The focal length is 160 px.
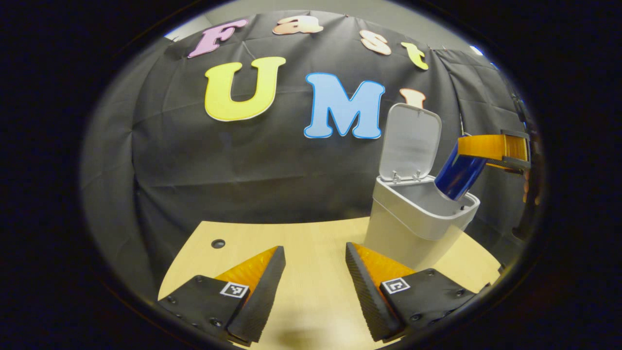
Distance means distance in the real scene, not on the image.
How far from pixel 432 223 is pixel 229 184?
1.966ft

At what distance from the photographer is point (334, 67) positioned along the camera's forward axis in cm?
43.7

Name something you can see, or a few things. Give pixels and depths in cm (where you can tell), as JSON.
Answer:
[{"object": "blue pop can", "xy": [459, 172]}, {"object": "light wooden table", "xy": [311, 238], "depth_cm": 46.5}, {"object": "grey desktop bin", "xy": [412, 228]}]

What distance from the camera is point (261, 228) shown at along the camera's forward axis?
0.508 metres

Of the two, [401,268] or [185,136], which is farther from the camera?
[185,136]

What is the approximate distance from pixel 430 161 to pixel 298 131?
1.475ft

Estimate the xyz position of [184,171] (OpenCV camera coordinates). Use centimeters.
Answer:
(-47.9, -3.8, 45.9)

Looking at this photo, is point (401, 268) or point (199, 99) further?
point (199, 99)

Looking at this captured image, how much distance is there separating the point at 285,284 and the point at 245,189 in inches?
15.67

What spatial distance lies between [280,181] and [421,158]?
0.480 metres

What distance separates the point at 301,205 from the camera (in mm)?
628

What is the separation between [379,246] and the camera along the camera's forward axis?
1.028 feet

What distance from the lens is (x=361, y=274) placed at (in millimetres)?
82

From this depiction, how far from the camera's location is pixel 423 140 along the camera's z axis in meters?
0.313

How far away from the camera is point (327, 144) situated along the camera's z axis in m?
0.550

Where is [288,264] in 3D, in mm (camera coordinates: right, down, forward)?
(-54, 253, 354)

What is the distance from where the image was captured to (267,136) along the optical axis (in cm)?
50.9
